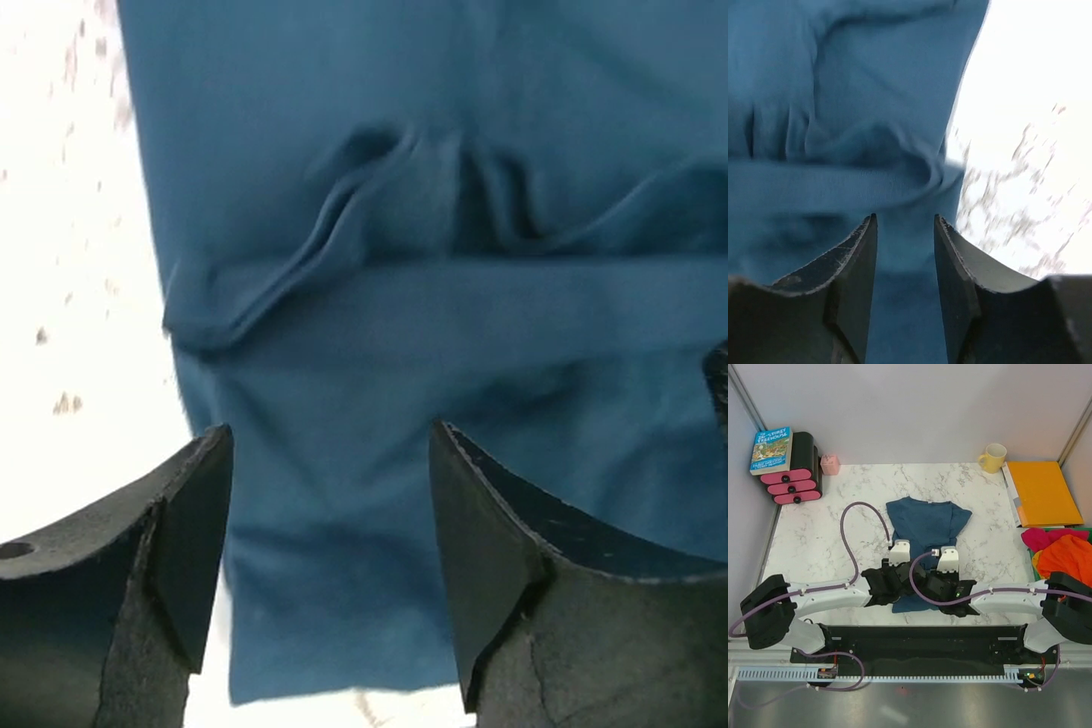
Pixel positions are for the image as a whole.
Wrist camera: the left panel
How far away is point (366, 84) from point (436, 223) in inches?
2.03

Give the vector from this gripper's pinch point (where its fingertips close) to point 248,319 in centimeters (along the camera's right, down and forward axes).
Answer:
(-2.8, -3.4, 4.2)

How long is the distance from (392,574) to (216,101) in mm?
171

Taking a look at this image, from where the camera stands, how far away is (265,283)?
0.194 meters

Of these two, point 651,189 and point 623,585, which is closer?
point 623,585

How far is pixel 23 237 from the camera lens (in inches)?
7.59

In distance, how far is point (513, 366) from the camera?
20.4 centimetres

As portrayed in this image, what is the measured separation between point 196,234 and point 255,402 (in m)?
0.060

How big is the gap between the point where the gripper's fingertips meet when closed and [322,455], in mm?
54

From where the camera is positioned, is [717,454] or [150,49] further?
[717,454]

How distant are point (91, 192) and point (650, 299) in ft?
0.631

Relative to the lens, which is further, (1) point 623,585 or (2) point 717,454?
(2) point 717,454

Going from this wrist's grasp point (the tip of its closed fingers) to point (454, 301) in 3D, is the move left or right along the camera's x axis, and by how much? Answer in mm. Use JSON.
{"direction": "right", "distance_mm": 39}

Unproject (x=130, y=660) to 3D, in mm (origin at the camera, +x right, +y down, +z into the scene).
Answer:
(-30, 38, 74)

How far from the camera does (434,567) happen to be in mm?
208

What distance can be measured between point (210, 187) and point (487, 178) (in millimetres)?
93

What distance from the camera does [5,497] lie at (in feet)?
0.653

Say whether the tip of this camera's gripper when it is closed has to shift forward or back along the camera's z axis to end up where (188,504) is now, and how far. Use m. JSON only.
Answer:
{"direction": "back", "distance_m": 0.046}

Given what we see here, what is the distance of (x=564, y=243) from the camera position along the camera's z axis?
20.8 cm

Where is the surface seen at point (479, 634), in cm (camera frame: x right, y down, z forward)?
(1.9, 4.4, 9.8)

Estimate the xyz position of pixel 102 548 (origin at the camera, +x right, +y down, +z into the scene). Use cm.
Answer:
(-3.3, 2.4, 7.4)

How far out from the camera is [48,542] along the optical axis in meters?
0.076

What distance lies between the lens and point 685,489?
0.217m

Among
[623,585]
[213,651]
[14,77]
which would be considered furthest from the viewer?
[213,651]

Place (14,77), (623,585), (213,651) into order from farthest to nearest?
(213,651)
(14,77)
(623,585)

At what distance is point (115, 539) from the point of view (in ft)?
0.255

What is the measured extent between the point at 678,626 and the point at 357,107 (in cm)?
18.6
